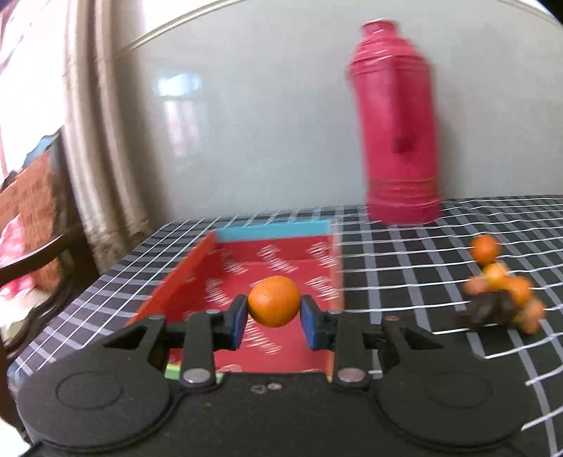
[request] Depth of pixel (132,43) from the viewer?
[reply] Approx. 495 mm
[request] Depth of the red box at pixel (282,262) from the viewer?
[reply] Approx. 353 mm
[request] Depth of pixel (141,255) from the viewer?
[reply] Approx. 473 mm
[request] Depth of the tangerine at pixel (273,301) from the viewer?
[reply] Approx. 135 mm
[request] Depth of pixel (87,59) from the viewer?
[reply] Approx. 422 mm
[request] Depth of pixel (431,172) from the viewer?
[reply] Approx. 361 mm
